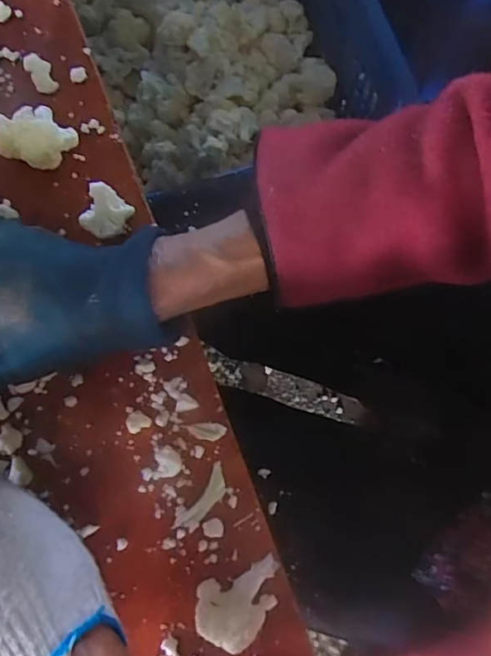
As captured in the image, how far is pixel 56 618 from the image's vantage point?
0.21 metres

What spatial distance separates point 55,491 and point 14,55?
0.29 m

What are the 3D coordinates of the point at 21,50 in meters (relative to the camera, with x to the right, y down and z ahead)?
(-0.153, -0.190, 0.364)

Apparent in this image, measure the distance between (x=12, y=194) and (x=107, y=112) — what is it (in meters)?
0.08

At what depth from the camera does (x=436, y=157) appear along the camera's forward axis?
0.894 ft

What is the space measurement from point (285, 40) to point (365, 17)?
0.422ft

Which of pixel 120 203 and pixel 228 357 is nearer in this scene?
pixel 120 203

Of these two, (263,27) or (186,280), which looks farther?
(263,27)

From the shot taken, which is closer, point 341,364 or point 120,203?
point 120,203

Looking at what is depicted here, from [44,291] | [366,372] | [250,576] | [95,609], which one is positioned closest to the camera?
[95,609]

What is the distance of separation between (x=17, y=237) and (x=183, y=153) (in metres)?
0.30

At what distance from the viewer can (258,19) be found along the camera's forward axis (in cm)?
58.2

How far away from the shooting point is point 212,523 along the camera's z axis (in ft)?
0.97

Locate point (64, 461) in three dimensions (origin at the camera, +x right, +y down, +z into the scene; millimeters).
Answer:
(-105, 77, 309)

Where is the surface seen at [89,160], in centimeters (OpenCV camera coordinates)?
(-10.2, -10.9, 34.8)

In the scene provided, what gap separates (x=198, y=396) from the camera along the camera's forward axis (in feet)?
1.03

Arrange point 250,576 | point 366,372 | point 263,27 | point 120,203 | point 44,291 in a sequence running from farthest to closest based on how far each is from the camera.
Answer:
point 263,27 → point 366,372 → point 120,203 → point 250,576 → point 44,291

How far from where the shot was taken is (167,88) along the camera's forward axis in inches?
22.75

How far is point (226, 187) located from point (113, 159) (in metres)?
0.08

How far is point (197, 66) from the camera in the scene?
22.58 inches

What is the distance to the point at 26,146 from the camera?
323 millimetres

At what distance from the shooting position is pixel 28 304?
0.26 meters
